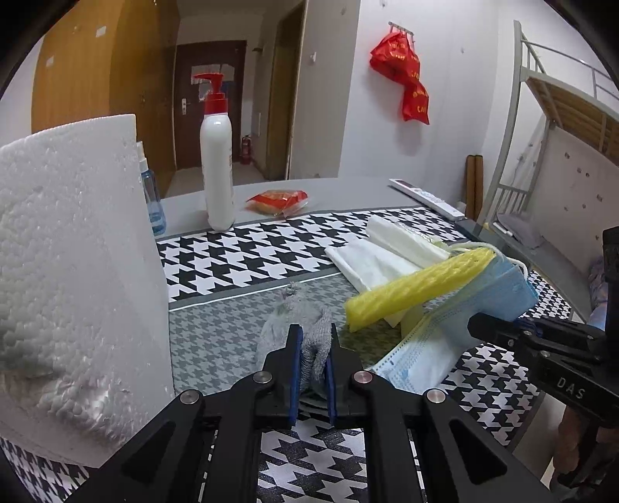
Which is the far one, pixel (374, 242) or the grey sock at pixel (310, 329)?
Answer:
pixel (374, 242)
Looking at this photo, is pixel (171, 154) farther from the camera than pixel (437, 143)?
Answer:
yes
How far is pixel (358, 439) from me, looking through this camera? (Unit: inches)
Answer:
approximately 4.6 inches
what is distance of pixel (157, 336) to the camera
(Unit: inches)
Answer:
approximately 5.1 inches
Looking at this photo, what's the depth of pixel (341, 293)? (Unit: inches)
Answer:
approximately 8.7 inches
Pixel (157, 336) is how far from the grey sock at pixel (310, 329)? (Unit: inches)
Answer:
approximately 4.0 inches
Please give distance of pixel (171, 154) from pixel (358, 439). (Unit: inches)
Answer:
approximately 140.6 inches
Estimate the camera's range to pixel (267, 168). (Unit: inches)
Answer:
approximately 104.8 inches
